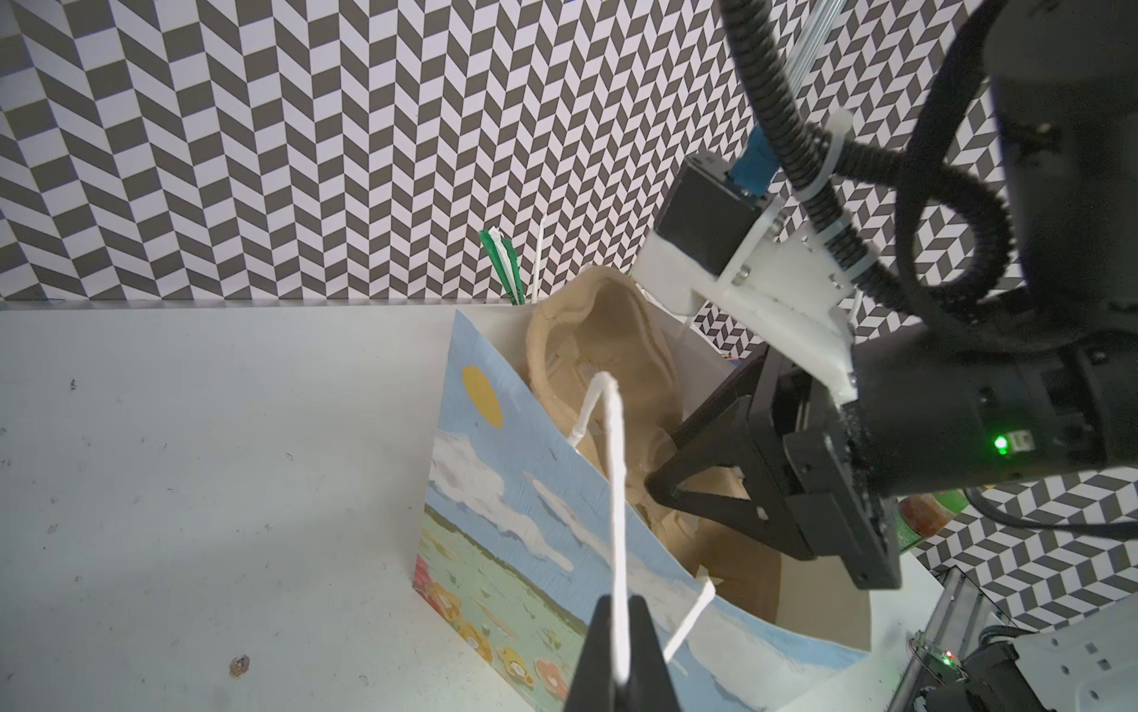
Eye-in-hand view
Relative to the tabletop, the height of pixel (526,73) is 308 millimeters.
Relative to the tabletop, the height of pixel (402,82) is 257 millimeters.
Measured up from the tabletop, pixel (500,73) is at 298 millimeters.
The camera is 375 millimeters above the tabletop.
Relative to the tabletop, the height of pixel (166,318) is 0 millimeters.
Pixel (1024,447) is 341 millimeters above the tabletop.
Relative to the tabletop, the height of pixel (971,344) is 355 millimeters.
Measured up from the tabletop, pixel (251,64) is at 233 millimeters.
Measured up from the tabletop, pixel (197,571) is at 0 millimeters.
